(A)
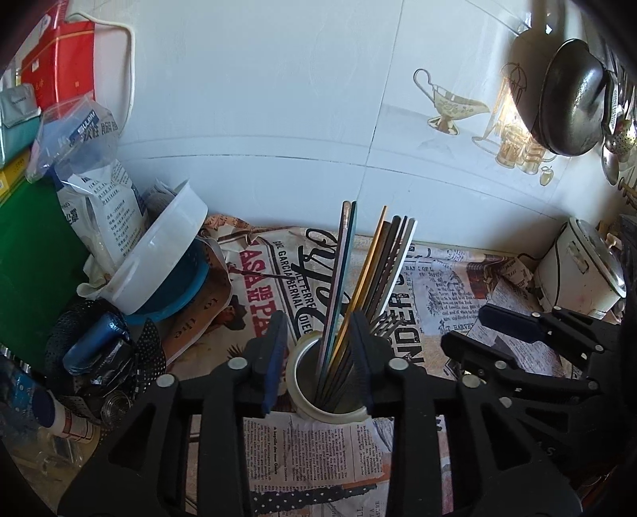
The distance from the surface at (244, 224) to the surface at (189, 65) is 25.1 cm.
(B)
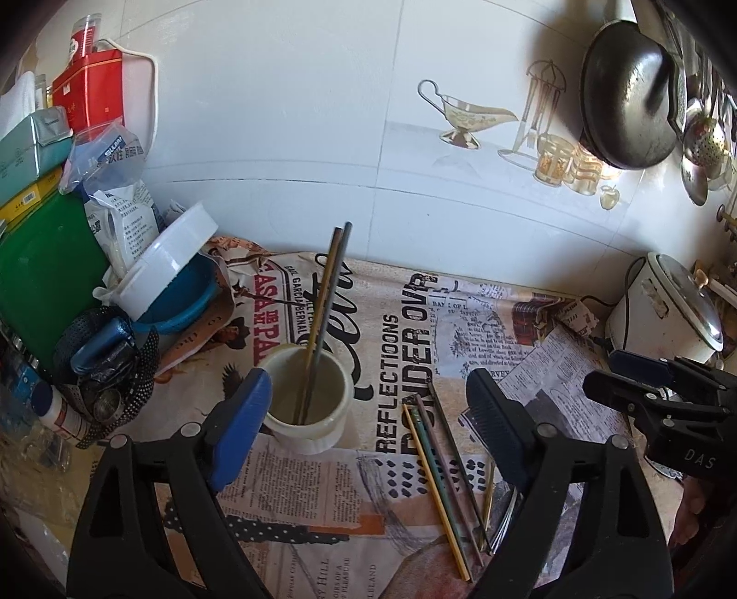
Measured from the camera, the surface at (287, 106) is 28.4 cm away.
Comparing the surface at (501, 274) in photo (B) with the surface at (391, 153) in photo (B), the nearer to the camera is the surface at (391, 153) in photo (B).
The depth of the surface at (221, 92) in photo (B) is 26.1 cm.
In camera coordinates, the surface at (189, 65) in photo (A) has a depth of 19.9 cm.
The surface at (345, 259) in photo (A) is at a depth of 20.7 cm.
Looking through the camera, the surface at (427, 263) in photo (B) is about 43.9 cm away.
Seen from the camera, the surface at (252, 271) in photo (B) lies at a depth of 41.5 cm.
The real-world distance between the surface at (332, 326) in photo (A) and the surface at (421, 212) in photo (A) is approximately 26.6 cm.
